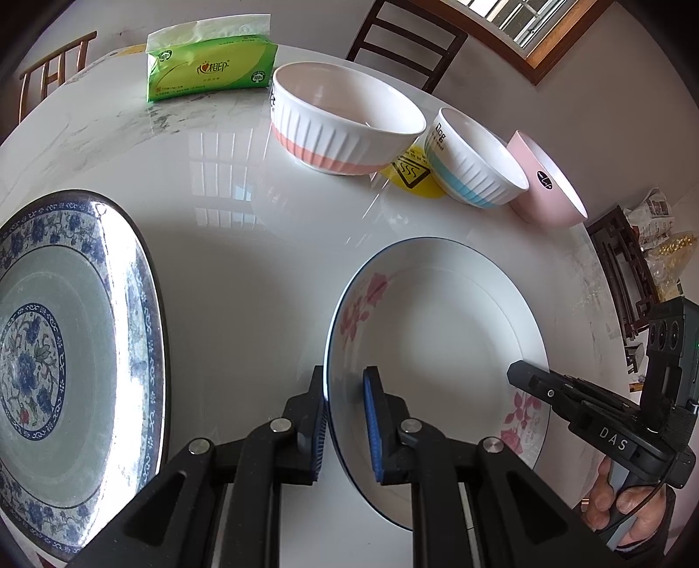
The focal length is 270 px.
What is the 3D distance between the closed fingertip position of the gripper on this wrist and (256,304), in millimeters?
56

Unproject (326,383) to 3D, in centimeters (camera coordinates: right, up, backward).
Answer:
(-0.7, -3.2, -10.1)

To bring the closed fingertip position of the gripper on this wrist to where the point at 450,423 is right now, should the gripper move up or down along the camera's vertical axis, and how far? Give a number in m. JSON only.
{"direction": "down", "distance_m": 0.039}

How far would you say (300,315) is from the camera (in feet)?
0.450

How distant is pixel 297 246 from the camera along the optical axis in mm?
152

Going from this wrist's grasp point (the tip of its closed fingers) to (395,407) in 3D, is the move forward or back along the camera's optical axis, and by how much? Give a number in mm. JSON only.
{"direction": "back", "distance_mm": 40}

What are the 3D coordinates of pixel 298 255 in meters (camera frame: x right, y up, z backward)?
(-0.026, 0.026, -0.150)

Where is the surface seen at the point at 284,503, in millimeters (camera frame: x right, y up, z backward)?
(-28, -94, -97)

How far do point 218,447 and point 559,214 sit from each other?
14.54 inches

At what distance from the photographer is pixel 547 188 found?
21.6cm

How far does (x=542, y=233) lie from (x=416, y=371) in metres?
0.341

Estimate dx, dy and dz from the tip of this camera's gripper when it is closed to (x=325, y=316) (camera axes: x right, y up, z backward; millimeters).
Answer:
(-10, 27, -12)

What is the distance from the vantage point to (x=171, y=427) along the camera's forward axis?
92 mm

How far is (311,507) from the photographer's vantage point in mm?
100

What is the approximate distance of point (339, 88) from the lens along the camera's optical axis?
0.572ft

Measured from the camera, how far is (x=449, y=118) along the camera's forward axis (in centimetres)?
21.1

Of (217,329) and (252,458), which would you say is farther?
(217,329)

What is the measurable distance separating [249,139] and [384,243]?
136mm

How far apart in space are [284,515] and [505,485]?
99 millimetres

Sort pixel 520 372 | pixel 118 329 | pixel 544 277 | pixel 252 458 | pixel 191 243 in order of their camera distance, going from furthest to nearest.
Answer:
pixel 544 277 > pixel 520 372 > pixel 191 243 > pixel 118 329 > pixel 252 458

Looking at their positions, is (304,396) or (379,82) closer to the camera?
(304,396)

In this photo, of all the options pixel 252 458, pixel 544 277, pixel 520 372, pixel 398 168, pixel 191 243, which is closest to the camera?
pixel 252 458

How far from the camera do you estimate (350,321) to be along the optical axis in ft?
0.413

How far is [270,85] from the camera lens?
0.722 feet

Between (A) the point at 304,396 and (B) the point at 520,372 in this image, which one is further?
(B) the point at 520,372

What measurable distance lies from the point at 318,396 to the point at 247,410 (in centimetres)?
4.0
